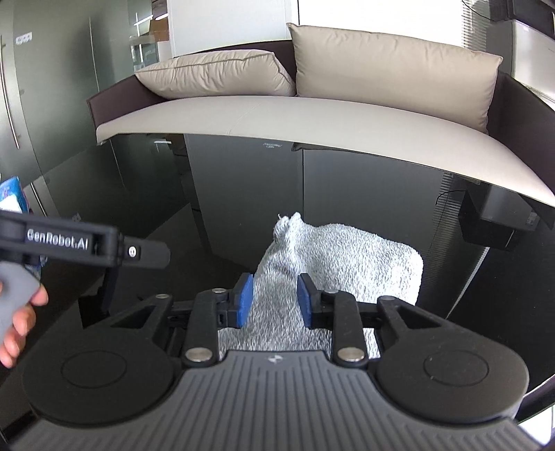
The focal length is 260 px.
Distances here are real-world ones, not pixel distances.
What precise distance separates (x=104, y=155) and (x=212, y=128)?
32.5 cm

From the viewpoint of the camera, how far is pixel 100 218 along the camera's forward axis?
31.7 cm

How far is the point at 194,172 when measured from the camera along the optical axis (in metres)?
0.400

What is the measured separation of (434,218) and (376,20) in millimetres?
1309

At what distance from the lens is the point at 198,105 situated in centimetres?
101.8

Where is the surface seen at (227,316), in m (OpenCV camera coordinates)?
(-0.019, 0.036, 0.092)

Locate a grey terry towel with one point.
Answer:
[347, 257]

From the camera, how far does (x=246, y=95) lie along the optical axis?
109.4 centimetres

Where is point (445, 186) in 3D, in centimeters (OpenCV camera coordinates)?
(25.0, -5.1, 32.2)

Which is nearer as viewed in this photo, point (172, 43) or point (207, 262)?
point (207, 262)

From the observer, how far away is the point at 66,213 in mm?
341

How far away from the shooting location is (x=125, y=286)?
21.2cm

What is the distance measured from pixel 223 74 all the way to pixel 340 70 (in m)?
0.551

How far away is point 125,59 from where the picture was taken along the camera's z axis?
7.392ft

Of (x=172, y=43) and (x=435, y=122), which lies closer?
(x=435, y=122)

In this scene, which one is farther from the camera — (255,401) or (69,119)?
(69,119)

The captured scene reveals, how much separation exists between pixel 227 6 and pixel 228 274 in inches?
70.15

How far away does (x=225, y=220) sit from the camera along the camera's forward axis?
289mm
